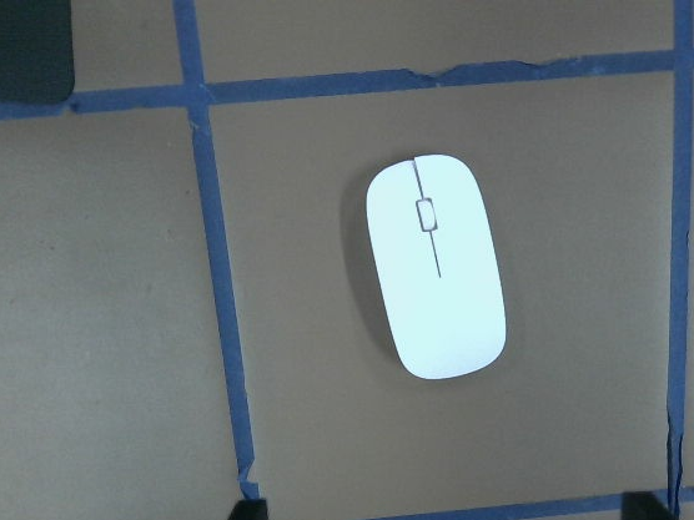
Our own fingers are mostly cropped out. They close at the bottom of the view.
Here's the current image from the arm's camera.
Prompt: how far till the fingertips are even with the mouse at <430, 236>
Response: 12.5 cm

Prompt: In the camera on the hand, the mouse at <430, 236> is how much up or down from the gripper center line?
Response: 7.8 cm up

